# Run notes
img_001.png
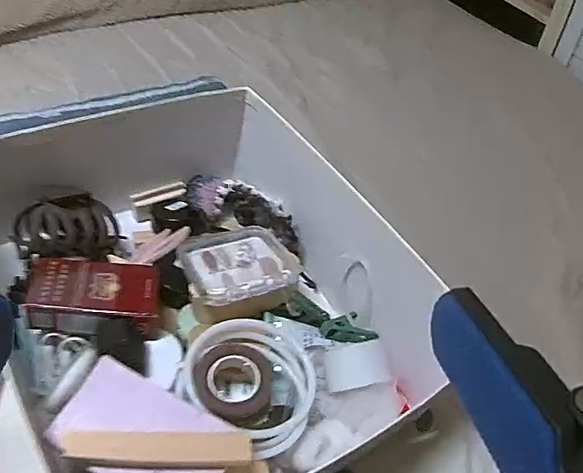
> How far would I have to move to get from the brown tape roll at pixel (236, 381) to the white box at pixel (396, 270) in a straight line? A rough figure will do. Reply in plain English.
The brown tape roll at pixel (236, 381) and the white box at pixel (396, 270) are 13 centimetres apart.
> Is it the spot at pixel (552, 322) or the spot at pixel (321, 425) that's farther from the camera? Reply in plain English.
Of the spot at pixel (552, 322) and the spot at pixel (321, 425), the one with the larger depth is the spot at pixel (552, 322).
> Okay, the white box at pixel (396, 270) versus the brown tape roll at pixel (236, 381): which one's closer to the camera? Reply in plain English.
Comparing how far the white box at pixel (396, 270) and the brown tape roll at pixel (236, 381) are from the camera, the nearer is the brown tape roll.
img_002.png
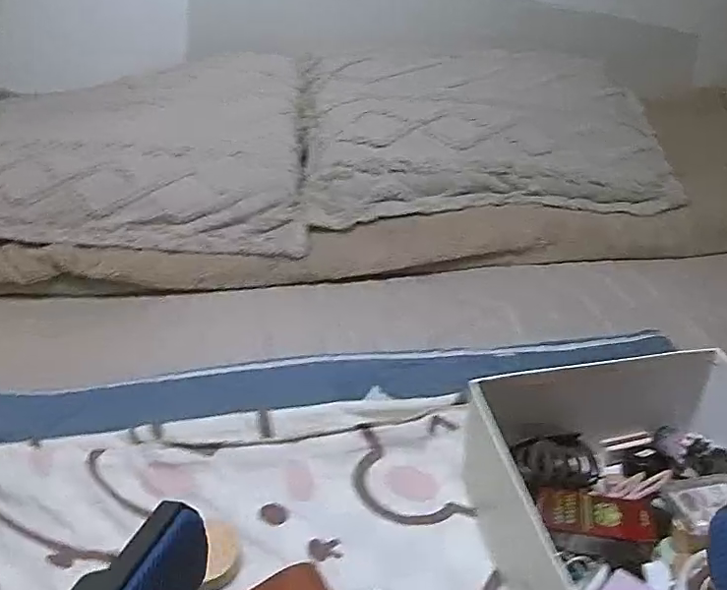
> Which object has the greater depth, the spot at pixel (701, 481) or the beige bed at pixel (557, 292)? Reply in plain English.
When the spot at pixel (701, 481) and the beige bed at pixel (557, 292) are compared by camera distance, the farther is the beige bed at pixel (557, 292).
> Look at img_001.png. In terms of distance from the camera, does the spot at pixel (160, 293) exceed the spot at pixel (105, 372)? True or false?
True
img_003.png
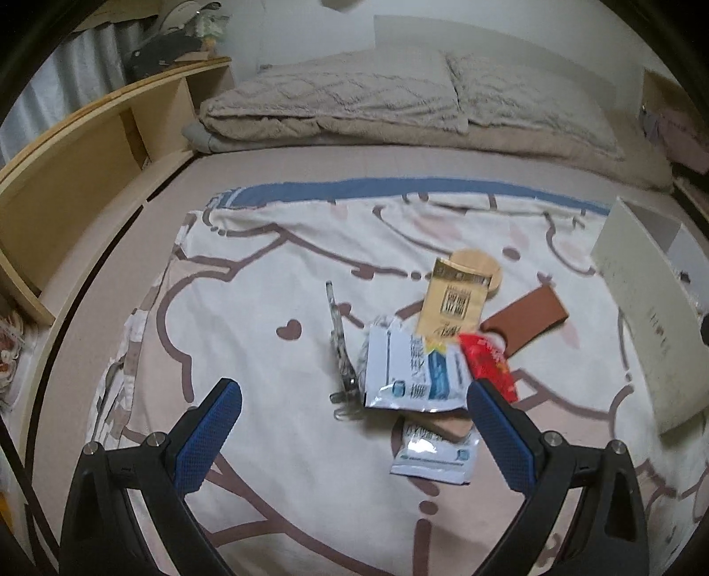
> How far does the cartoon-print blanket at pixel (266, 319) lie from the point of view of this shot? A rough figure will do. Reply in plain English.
The cartoon-print blanket at pixel (266, 319) sits 25 centimetres from the camera.
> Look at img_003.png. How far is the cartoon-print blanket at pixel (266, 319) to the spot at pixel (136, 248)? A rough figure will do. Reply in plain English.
The direct distance between the cartoon-print blanket at pixel (266, 319) and the spot at pixel (136, 248) works out to 31 centimetres.
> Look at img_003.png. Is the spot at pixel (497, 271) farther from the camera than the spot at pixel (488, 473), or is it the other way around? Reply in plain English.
Of the spot at pixel (497, 271) and the spot at pixel (488, 473), the one farther from the camera is the spot at pixel (497, 271).
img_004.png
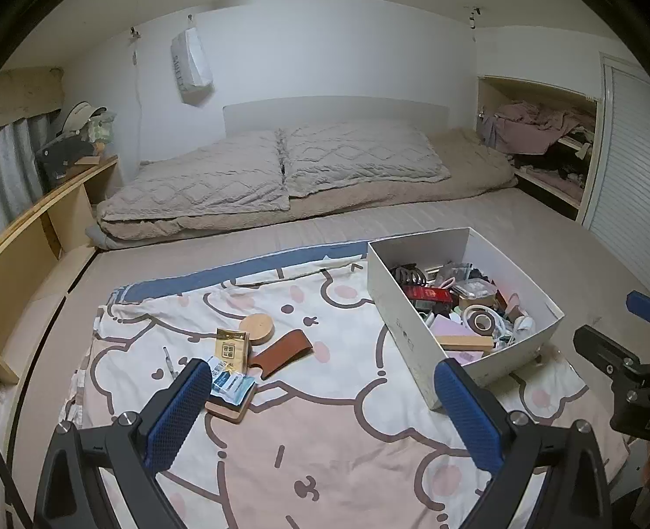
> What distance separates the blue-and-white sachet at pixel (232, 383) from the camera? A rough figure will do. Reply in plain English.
The blue-and-white sachet at pixel (232, 383) appears at a camera distance of 34 centimetres.
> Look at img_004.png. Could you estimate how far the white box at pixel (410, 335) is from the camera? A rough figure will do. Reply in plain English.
Looking through the camera, the white box at pixel (410, 335) is about 36 centimetres away.
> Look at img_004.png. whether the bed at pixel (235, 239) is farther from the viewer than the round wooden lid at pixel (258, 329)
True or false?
True
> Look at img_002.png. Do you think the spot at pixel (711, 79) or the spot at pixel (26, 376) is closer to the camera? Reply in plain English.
Between the spot at pixel (26, 376) and the spot at pixel (711, 79), the nearer to the camera turns out to be the spot at pixel (26, 376).
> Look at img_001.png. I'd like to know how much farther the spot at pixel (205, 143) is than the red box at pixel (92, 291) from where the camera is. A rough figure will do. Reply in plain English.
Behind the red box at pixel (92, 291), at a greater camera distance, sits the spot at pixel (205, 143), by 13 centimetres.
